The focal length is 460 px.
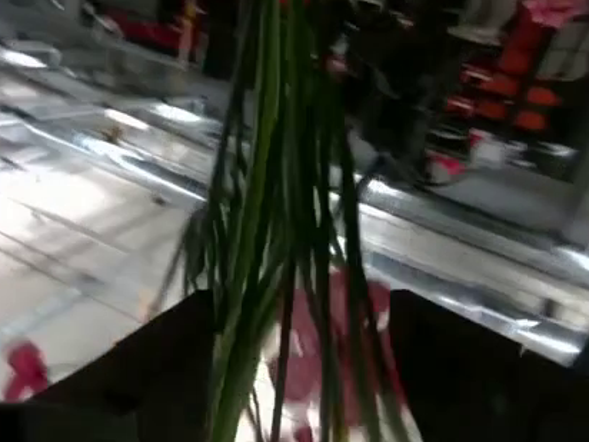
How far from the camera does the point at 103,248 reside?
352.1 centimetres

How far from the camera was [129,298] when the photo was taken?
320.2 cm

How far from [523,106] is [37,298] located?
308.3 cm

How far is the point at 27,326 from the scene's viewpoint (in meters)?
2.743

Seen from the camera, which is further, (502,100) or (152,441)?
(502,100)

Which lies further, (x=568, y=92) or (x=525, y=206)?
(x=525, y=206)

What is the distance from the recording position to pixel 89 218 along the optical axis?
12.324ft

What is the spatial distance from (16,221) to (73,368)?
4.945ft

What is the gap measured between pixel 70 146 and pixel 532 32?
394.2 centimetres

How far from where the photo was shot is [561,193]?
506.3cm

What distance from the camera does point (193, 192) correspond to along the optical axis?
171.09 inches

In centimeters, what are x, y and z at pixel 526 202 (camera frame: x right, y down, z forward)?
(245.5, -19.5, 517.0)

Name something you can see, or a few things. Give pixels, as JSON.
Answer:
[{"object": "stems", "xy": [275, 226]}]

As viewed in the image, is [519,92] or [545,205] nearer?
[519,92]

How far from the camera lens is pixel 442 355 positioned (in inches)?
3.21

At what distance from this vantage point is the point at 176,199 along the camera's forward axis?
433.1 centimetres

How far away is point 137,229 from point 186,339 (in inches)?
156.51

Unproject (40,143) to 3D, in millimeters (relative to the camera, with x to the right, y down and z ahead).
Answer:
(-2509, -763, 4380)
